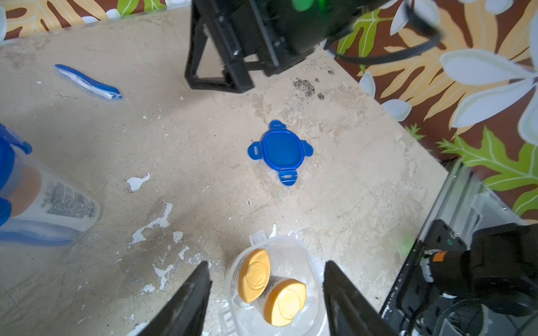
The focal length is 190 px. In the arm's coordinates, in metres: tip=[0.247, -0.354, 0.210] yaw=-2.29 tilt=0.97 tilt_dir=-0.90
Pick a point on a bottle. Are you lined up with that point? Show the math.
Bottle: pixel (279, 303)
Going straight down, the gripper lands at: (246, 272)
Gap right in the picture ≈ 0.029 m
Gap up in the picture ≈ -0.022 m
Picture right, in the arm's axes = (cos(yaw), sin(yaw)) = (cos(-2.29), sin(-2.29)) = (-0.659, -0.752)
Picture up, in the arm's axes = (-sin(yaw), cos(yaw)) = (0.752, -0.659)
Move = gap right × picture right + gap up × picture up = 0.029 × (-0.659, -0.752) + (-0.022) × (0.752, -0.659) = (-0.036, -0.007) m
New position = tip + move = (0.247, -0.354) + (-0.036, -0.007) = (0.211, -0.361) m
Length of the move = √((-0.036)² + (-0.007)²) = 0.037 m
Lined up (within 0.02 m)? 0.037 ≥ 0.02, so no
